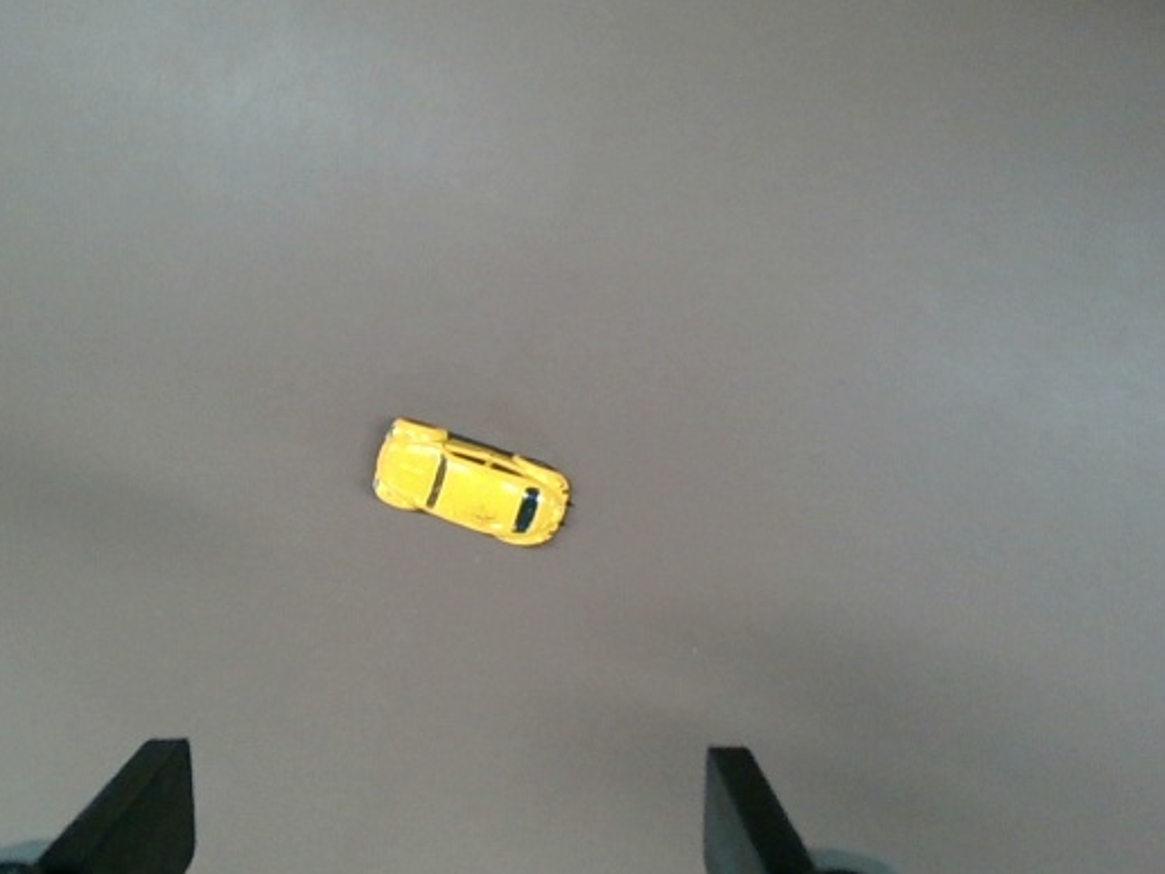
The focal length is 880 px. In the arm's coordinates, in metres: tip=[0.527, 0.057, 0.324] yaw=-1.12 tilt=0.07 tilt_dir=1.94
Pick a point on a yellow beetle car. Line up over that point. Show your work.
Yellow beetle car: pixel (500, 493)
Where the gripper would land: (529, 495)
Offset right in the image ≈ -0.015 m
Offset up in the image ≈ 0.001 m
Image right, in the arm's axes = (cos(yaw), sin(yaw)) = (cos(-1.12), sin(-1.12)) = (0.436, -0.900)
Image up, in the arm's axes = (-sin(yaw), cos(yaw)) = (0.900, 0.436)
Move = offset right × image right + offset up × image up = -0.015 × (0.436, -0.900) + 0.001 × (0.900, 0.436) = (-0.006, 0.014) m
New position = tip + move = (0.527, 0.057) + (-0.006, 0.014) = (0.521, 0.071) m
Length of the move = √((-0.006)² + 0.014²) = 0.015 m
Already lined up (within 0.02 m)? 0.015 < 0.02, so yes
